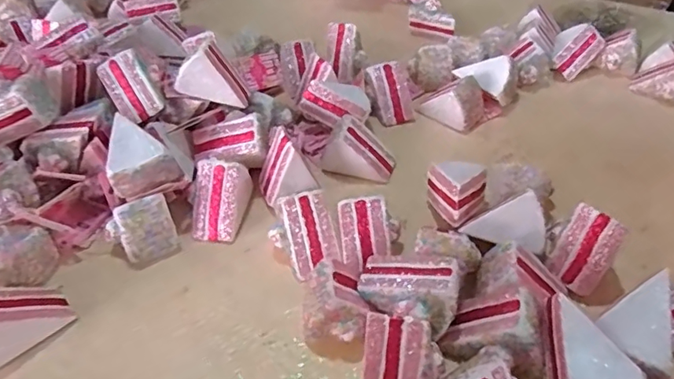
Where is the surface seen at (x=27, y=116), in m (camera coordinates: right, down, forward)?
(-0.363, -0.087, 0.617)

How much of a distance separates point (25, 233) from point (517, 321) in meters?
0.50

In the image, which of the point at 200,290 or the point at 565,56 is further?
the point at 565,56

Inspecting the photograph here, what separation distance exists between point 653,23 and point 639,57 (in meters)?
0.20

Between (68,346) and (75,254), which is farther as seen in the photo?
(75,254)

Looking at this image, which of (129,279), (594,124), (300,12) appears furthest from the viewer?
(300,12)

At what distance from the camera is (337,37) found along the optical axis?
826mm

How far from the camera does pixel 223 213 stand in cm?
60.9

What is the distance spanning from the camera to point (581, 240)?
517mm

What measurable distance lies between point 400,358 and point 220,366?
0.18 metres

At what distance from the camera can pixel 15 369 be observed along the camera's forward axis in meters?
0.51

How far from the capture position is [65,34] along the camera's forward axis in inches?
30.16

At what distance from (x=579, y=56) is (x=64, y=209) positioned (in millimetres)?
807

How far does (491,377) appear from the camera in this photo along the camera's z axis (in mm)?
417

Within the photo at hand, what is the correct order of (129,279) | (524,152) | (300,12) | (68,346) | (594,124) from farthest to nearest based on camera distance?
(300,12)
(594,124)
(524,152)
(129,279)
(68,346)

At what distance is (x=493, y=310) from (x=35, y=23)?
851 mm

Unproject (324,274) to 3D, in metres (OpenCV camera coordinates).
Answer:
(-0.011, 0.078, 0.490)

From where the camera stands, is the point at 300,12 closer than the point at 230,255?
No

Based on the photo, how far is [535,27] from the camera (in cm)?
86.3

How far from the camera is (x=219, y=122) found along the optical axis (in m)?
0.66

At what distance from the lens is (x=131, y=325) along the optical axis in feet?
1.77

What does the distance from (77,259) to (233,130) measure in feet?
0.76

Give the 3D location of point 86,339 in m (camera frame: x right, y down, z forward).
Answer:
(-0.247, 0.147, 0.531)
